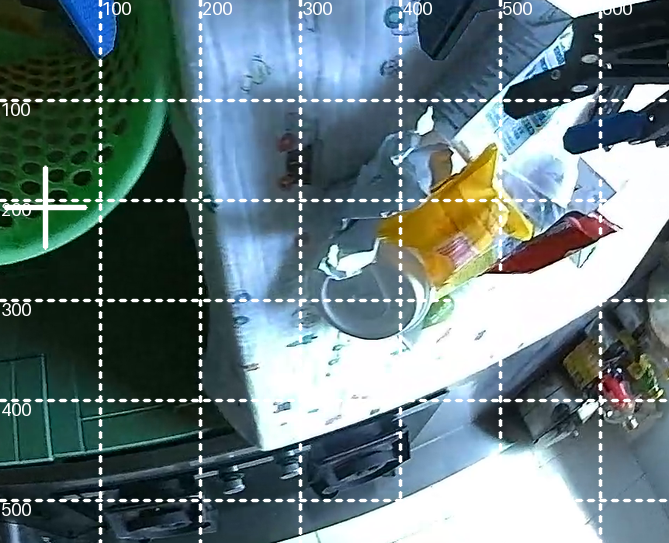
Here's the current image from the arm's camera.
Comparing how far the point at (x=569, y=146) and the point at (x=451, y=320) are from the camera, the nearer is the point at (x=569, y=146).
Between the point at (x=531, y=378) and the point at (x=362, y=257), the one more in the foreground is the point at (x=362, y=257).
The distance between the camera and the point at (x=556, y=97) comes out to 7.9 inches.
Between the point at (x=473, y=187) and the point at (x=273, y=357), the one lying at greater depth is the point at (x=273, y=357).
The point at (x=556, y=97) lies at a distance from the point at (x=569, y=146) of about 3.4 inches.
